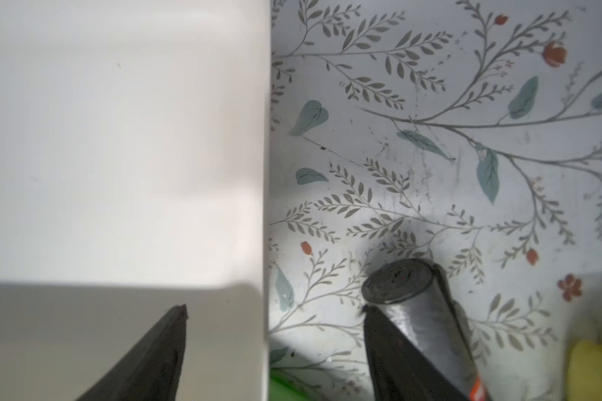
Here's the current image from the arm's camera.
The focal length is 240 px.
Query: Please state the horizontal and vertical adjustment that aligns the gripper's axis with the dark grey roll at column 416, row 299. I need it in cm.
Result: Right by 7.5 centimeters, then down by 2.2 centimeters
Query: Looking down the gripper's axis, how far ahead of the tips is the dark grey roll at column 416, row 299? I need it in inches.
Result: Around 1.1 inches
